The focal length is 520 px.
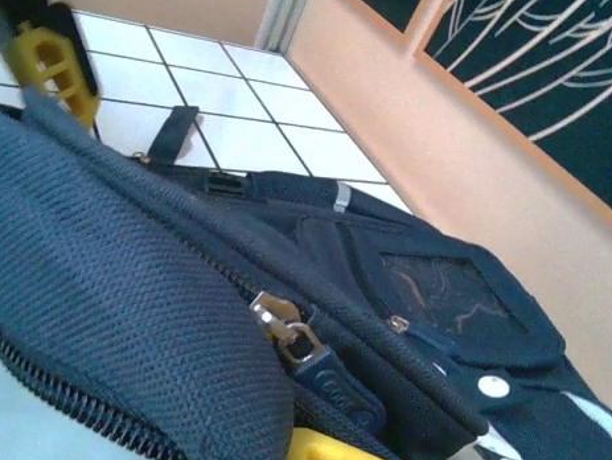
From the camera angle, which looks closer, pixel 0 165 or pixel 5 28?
pixel 0 165

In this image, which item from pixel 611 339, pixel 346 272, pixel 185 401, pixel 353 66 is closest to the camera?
pixel 185 401

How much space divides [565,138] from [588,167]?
3.4 cm

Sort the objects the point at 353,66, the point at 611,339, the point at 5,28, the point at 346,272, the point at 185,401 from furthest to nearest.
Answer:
the point at 353,66
the point at 611,339
the point at 346,272
the point at 5,28
the point at 185,401

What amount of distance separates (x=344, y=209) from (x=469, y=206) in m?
0.18

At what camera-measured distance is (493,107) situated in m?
0.52

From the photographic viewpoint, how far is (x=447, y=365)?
0.28 m

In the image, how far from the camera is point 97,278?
73 mm

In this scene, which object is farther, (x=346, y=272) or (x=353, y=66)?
(x=353, y=66)

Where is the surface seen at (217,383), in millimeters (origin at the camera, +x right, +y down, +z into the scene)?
(-12, 22, 71)

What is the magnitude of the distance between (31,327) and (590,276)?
1.491ft

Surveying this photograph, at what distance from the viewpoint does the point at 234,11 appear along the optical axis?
779 mm

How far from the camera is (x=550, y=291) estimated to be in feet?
1.52

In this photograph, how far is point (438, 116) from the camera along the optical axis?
57.4cm

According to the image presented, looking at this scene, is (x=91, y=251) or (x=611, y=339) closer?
(x=91, y=251)

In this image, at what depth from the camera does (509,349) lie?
0.32m

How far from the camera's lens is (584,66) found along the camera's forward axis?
453mm

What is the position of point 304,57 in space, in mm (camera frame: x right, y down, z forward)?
(-3, -250, 780)

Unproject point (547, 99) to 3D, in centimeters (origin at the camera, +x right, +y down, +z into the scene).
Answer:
(20.8, -11.2, 47.7)

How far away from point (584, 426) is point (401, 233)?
0.567ft

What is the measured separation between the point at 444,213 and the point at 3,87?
1.416 feet

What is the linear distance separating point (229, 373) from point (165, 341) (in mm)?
10

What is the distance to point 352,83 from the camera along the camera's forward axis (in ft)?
2.27
